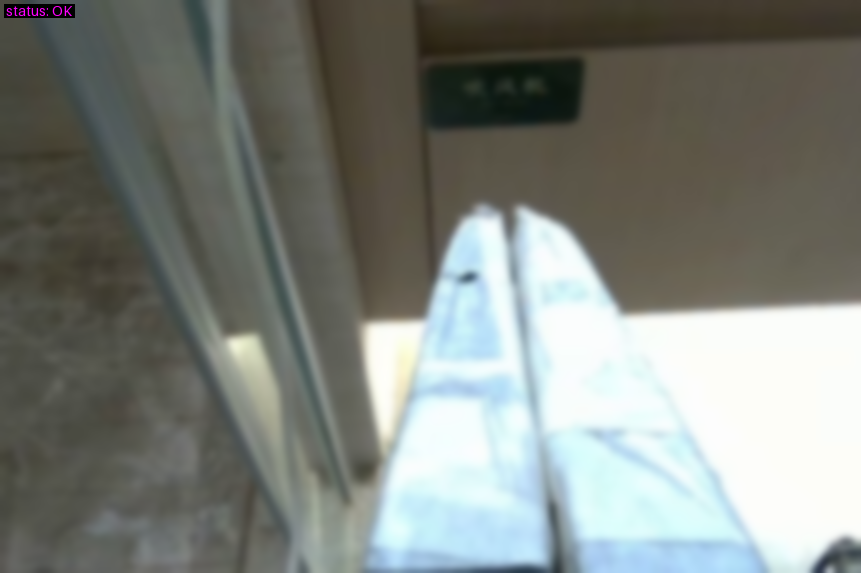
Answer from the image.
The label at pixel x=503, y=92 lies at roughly 49.1 cm from the camera.
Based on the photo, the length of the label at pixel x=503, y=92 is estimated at 10.1 cm.
